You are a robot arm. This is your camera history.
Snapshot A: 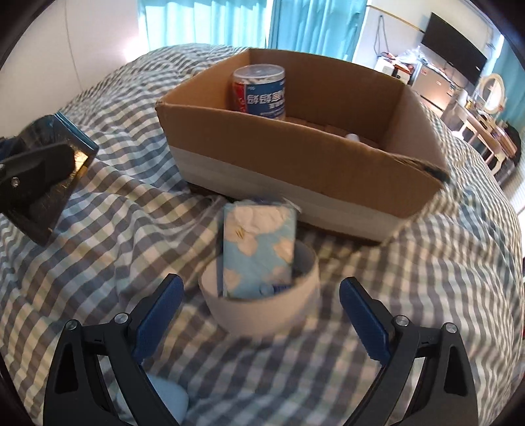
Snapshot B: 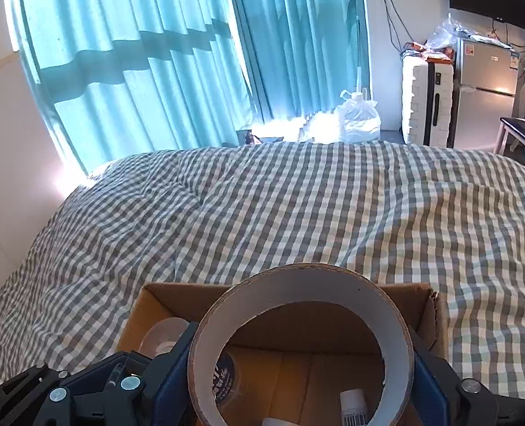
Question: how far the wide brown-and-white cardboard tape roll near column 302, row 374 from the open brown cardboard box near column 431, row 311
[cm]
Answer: Estimated: 13.8 centimetres.

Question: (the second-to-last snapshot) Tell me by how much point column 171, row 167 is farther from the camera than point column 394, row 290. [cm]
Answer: Roughly 6.9 centimetres farther from the camera.

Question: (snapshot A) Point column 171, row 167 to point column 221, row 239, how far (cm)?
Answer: That's roughly 10.7 centimetres.

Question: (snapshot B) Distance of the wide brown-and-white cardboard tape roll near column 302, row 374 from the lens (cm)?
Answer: The camera is 21.5 centimetres from the wide brown-and-white cardboard tape roll near column 302, row 374.

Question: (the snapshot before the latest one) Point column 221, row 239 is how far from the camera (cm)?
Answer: That's 15.9 centimetres.

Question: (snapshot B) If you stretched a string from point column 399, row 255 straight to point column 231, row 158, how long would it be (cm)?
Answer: About 36.3 centimetres apart.

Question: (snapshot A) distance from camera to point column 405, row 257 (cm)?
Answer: Somewhere near 14.7 centimetres.

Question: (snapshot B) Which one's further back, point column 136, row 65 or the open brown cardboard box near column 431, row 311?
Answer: point column 136, row 65

